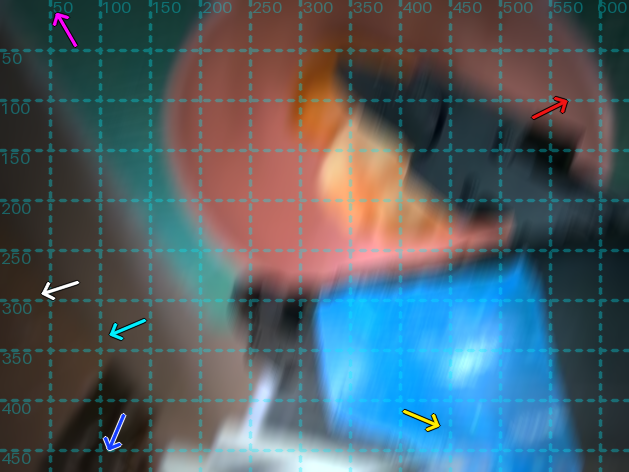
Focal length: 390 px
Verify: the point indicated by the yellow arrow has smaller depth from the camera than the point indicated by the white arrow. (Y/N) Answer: Y.
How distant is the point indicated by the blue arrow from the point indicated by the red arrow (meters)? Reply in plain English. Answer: The distance is about 2.92 m.
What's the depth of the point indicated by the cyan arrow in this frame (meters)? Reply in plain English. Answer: It's about 2.32 m away.
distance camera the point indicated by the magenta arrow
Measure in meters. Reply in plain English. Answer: Roughly 0.27 m.
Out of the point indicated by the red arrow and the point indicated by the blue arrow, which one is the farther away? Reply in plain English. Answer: The point indicated by the blue arrow, by depth.
